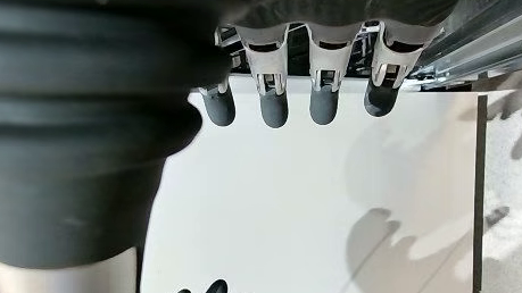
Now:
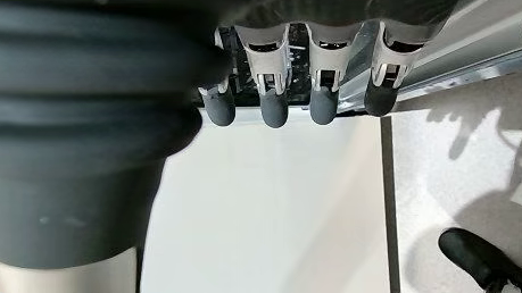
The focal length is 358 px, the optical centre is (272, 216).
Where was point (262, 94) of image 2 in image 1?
on the gripper
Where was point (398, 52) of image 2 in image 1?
on the gripper
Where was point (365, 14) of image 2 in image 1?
on the gripper
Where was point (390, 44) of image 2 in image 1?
on the gripper
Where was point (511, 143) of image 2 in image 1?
out of view
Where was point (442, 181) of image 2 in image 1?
out of view
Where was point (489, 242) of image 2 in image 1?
out of view
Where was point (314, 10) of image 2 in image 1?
on the gripper
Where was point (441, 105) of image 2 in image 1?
out of view
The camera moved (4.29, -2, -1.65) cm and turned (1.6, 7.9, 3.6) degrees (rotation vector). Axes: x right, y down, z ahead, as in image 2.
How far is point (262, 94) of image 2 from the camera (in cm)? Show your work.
Match in image 1: it moves with the camera, so can't triangulate
Depth by eye ≈ 16.8 cm
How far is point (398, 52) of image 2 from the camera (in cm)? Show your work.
Match in image 1: it moves with the camera, so can't triangulate
Depth by eye ≈ 12.2 cm
